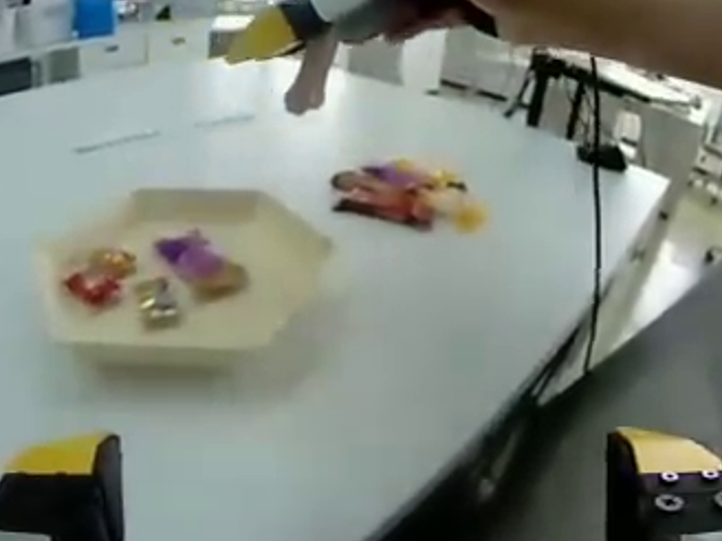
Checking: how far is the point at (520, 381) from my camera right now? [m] 0.270 metres
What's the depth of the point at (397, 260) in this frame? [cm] 37.5 centimetres
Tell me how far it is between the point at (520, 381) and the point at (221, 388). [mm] 177 millimetres
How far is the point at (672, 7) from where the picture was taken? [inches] 7.8 inches
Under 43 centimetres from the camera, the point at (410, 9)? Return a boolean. true
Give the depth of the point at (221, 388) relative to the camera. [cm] 24.4 centimetres
